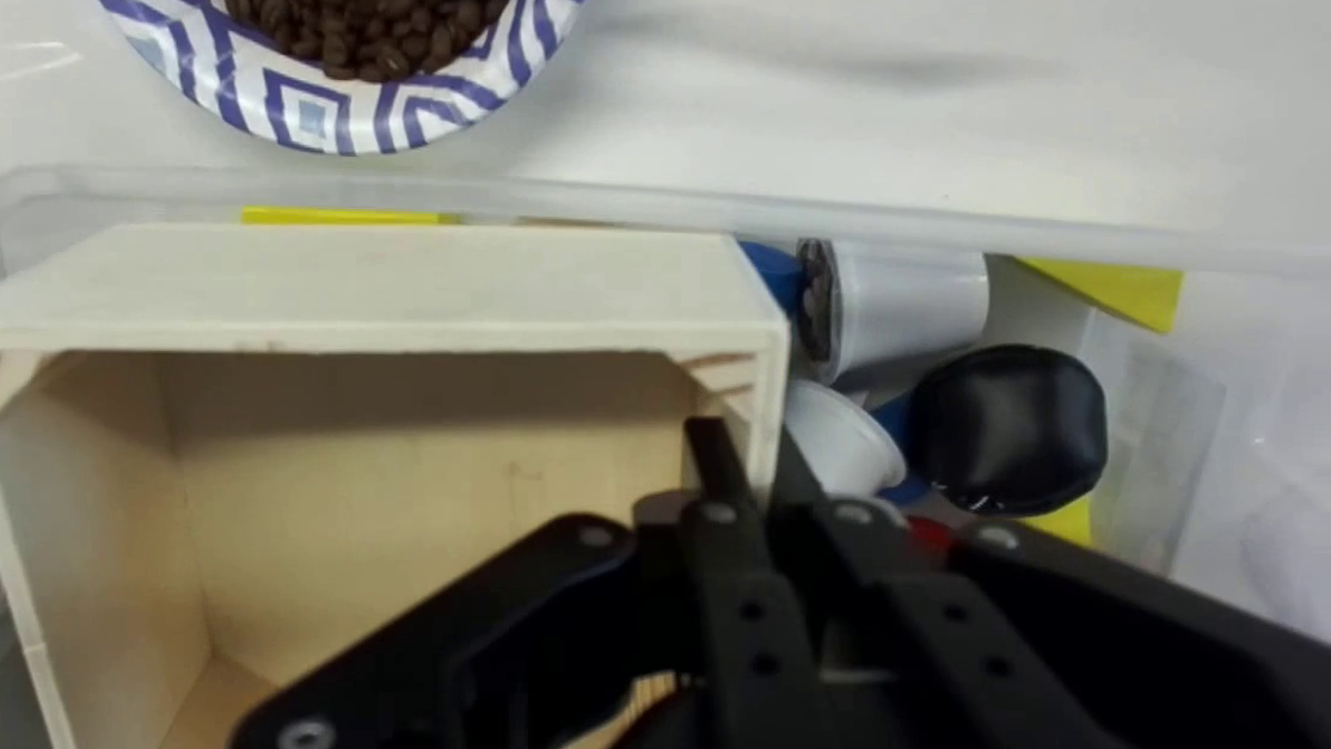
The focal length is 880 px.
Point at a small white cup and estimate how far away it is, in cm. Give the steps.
Pixel: (897, 300)
Edges: (805, 312), (986, 312)
Size in pixels = 986 - 805 = 181 px
Actual size ≈ 5.2 cm
Depth = focal length * actual size / size in pixels = 880 * 5.2 / 181 = 25.3 cm
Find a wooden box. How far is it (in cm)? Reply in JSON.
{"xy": [282, 413], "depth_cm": 20.6}
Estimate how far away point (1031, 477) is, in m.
0.251
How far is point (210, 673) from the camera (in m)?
0.226
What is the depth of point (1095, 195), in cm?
27.7
